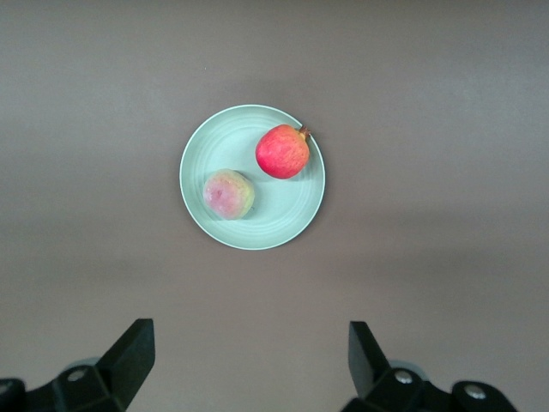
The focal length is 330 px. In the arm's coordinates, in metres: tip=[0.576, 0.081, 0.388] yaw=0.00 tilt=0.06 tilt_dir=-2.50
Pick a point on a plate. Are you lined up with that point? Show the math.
Plate: pixel (282, 210)
Going straight down, the gripper lands at: (278, 208)
Offset right in the image: about 0.006 m
Offset up in the image: about -0.004 m
Image right, in the arm's axes = (cos(yaw), sin(yaw)) = (cos(0.00), sin(0.00)) = (1.000, 0.000)
Image up, in the arm's axes = (-sin(yaw), cos(yaw)) = (0.000, 1.000)
Move = offset right * image right + offset up * image up = 0.006 * (1.000, 0.000) + (-0.004) * (0.000, 1.000) = (0.006, -0.004) m
Goal = tip + move = (0.576, 0.081) + (0.006, -0.004) = (0.582, 0.077) m
Distance to move = sqrt(0.006^2 + (-0.004)^2) = 0.007 m
Lined up (within 0.02 m)? 0.007 < 0.02, so yes
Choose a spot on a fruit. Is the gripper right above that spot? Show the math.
Fruit: pixel (282, 150)
Going straight down, the gripper lands at: (278, 208)
Offset right in the image: about 0.008 m
Offset up in the image: about 0.091 m
Image right, in the arm's axes = (cos(yaw), sin(yaw)) = (cos(0.00), sin(0.00)) = (1.000, 0.000)
Image up, in the arm's axes = (-sin(yaw), cos(yaw)) = (0.000, 1.000)
Move = offset right * image right + offset up * image up = 0.008 * (1.000, 0.000) + 0.091 * (0.000, 1.000) = (0.008, 0.091) m
Goal = tip + move = (0.576, 0.081) + (0.008, 0.091) = (0.584, 0.172) m
Distance to move = sqrt(0.008^2 + 0.091^2) = 0.091 m
Lined up (within 0.02 m)? 0.091 >= 0.02, so no
